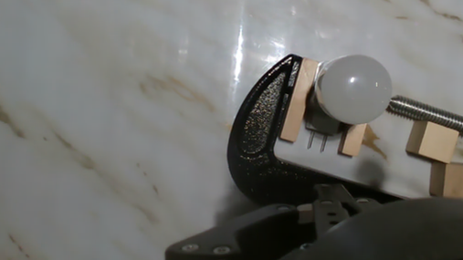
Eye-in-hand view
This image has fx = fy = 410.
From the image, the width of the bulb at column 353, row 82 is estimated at 5 centimetres.
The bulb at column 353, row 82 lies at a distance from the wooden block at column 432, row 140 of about 13 centimetres.
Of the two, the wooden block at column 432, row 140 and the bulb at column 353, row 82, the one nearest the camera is the bulb.
